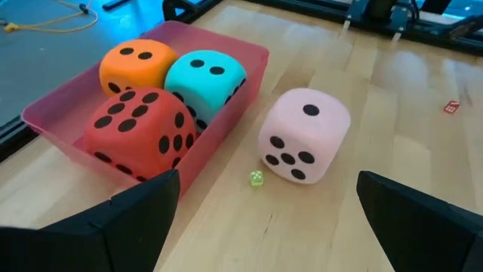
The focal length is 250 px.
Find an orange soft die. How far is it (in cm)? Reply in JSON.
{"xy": [136, 63], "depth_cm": 27.8}
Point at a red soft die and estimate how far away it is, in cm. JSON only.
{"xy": [139, 135], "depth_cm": 20.3}
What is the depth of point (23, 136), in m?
0.311
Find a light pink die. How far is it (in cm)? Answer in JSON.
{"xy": [307, 121], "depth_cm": 23.8}
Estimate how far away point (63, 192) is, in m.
0.270
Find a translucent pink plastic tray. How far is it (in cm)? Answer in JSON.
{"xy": [56, 115], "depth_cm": 29.6}
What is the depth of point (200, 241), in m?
0.243
